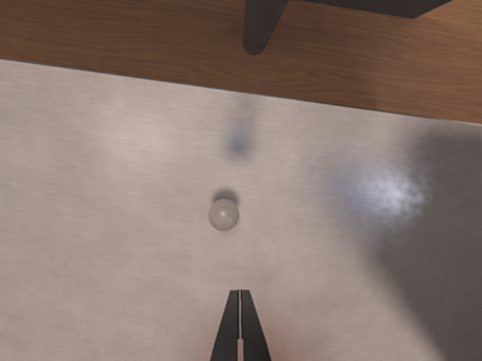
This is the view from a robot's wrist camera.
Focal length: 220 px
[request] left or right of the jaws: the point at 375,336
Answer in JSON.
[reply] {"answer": "right"}
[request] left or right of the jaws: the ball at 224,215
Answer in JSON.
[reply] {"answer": "left"}
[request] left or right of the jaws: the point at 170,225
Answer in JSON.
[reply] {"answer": "left"}
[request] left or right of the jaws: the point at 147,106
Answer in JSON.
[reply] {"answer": "left"}
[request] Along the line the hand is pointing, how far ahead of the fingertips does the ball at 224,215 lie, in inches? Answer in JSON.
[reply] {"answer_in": 5.5}
